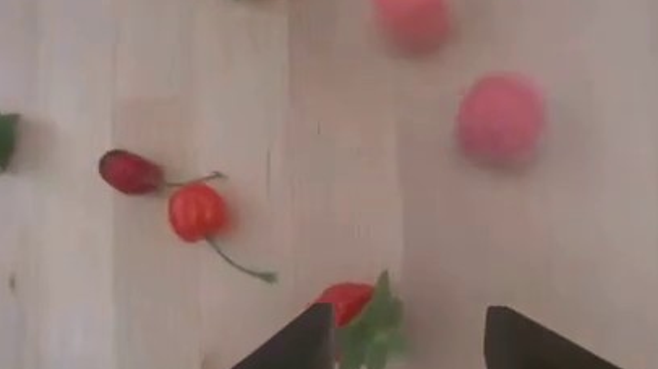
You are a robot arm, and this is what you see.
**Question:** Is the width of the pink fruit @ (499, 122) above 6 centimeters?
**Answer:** no

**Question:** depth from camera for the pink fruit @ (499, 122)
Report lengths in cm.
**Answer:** 17.7

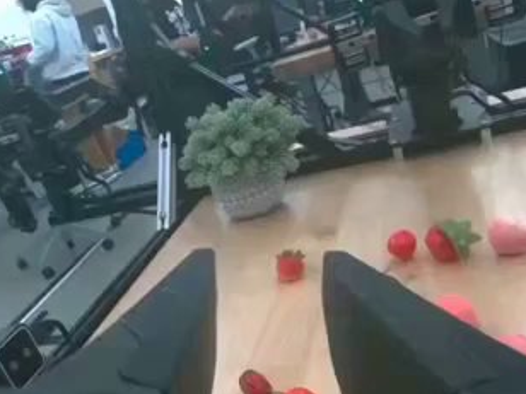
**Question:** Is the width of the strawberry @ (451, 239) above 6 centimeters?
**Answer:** no

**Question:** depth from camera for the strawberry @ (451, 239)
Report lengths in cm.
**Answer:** 45.1

